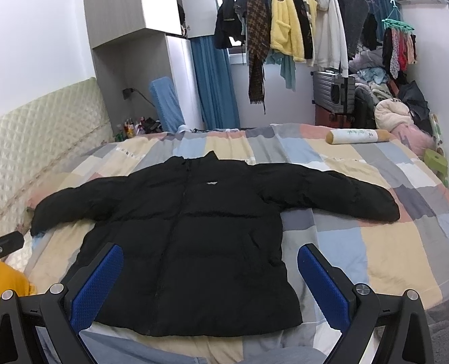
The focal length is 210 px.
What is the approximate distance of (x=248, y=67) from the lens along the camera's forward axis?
57.11 inches

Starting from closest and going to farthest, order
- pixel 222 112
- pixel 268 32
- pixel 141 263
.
pixel 141 263 < pixel 268 32 < pixel 222 112

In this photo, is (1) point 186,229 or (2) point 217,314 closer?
(2) point 217,314

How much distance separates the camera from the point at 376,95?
1.508 metres

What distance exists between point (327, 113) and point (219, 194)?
1835mm

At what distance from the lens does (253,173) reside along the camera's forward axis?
0.684 meters

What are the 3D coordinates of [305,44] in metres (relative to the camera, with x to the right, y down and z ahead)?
(0.551, -0.904, 1.073)

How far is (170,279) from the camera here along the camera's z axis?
0.375 metres

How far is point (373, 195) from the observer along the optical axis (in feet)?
1.686

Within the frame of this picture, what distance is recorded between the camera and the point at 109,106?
1299mm

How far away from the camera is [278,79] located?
2.165m

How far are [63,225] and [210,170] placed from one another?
23.35 inches

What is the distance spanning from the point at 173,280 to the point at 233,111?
222.9 cm

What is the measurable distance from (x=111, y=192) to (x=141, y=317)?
1.514ft

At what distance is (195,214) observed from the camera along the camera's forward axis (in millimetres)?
565

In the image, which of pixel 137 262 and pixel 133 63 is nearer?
pixel 137 262

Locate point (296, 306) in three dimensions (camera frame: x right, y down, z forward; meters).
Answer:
(0.131, 0.218, 0.302)

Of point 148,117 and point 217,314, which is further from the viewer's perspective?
point 148,117

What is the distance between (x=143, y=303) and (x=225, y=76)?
2.273m

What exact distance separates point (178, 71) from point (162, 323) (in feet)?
5.810

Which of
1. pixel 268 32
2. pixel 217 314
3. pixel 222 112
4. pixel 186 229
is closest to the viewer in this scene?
pixel 217 314

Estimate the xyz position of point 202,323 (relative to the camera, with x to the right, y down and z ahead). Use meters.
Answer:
(-0.033, 0.247, 0.300)

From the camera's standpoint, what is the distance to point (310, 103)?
7.449ft
